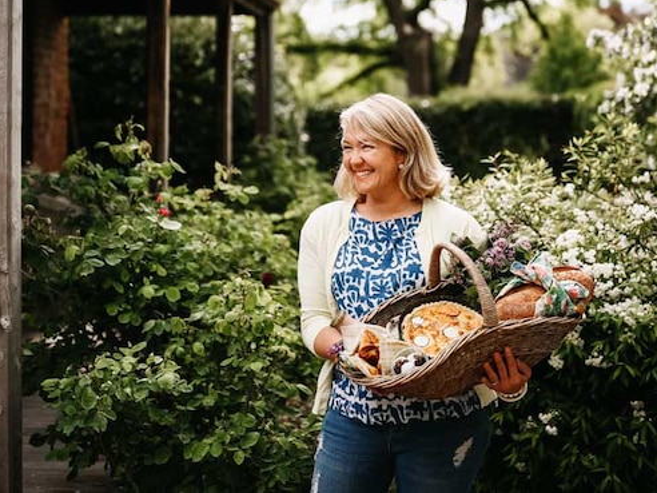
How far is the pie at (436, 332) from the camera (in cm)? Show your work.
Edges: (408, 342), (467, 306)
True size ≈ 17.6 cm
Size in pixels = √((467 − 408)² + (342 − 306)²) = 69 px
Focal length ≈ 1040 px
Depth = focal length × true size ÷ size in pixels = 1040 × 17.6 ÷ 69 = 265.3 cm
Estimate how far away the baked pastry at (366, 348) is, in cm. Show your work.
Edges: (369, 328), (369, 372)
True size ≈ 10.6 cm
Size in pixels = 372 − 328 = 44 px
Depth = focal length × true size ÷ size in pixels = 1040 × 10.6 ÷ 44 = 250.5 cm
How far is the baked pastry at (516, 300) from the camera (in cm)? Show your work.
Edges: (495, 304), (544, 294)
True size ≈ 12.9 cm
Size in pixels = √((544 − 495)² + (304 − 294)²) = 50 px
Depth = focal length × true size ÷ size in pixels = 1040 × 12.9 ÷ 50 = 268.3 cm
